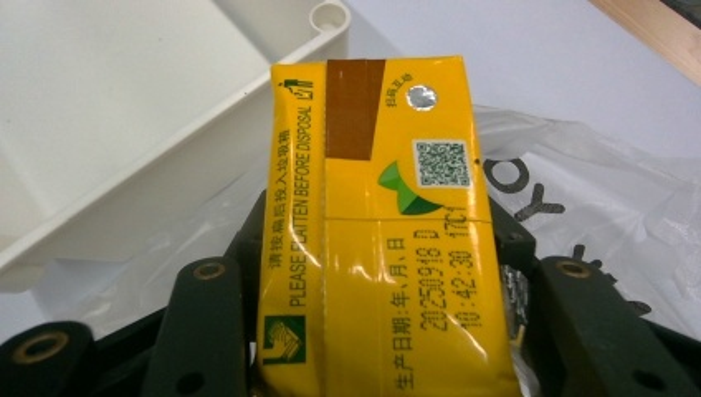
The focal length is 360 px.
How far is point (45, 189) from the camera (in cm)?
21.9
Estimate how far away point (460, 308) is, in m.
0.066
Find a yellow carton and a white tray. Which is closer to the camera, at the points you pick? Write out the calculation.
Yellow carton: at (382, 323), depth ≈ 6.6 cm
White tray: at (138, 108), depth ≈ 23.5 cm
Comparison: 6.6 < 23.5
Closer to the camera: yellow carton
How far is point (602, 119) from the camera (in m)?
0.236
